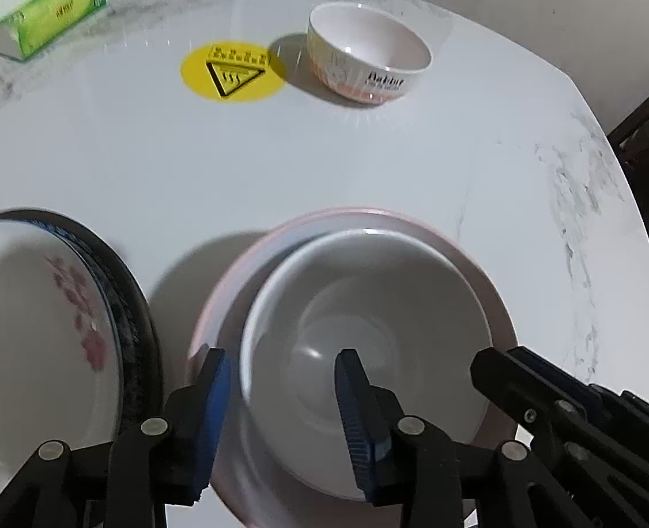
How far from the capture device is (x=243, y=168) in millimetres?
244

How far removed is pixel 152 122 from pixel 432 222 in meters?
0.235

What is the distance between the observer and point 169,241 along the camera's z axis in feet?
0.685

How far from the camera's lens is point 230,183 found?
0.775 ft

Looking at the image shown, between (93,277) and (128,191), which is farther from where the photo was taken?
(128,191)

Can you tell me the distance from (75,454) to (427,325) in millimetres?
154

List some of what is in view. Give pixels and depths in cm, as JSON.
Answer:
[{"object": "marble table", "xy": [147, 176], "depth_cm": 22.1}, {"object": "dark-rimmed plate", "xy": [138, 314], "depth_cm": 16.1}, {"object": "green tissue box", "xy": [45, 14], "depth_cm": 21.0}, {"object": "wider pink bowl", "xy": [406, 221], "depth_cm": 15.6}, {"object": "yellow round warning sticker", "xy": [233, 68], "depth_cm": 28.3}, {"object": "small rabbit-print bowl", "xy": [369, 51], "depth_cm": 31.7}]

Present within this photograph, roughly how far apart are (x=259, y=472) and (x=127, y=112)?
0.888 ft

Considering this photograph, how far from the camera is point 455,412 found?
0.488 feet

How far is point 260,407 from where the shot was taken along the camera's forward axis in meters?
0.123

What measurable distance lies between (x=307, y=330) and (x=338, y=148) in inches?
6.58

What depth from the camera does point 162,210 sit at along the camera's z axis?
214 mm

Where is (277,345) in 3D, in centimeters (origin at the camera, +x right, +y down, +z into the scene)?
(-2.0, 3.5, 14.9)

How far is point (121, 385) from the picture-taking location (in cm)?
13.8

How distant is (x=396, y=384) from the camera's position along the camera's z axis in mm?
173

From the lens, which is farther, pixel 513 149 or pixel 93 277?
pixel 513 149

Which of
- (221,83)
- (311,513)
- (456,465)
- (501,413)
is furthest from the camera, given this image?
(221,83)

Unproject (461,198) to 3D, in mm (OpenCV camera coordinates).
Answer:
(123, -58, 295)
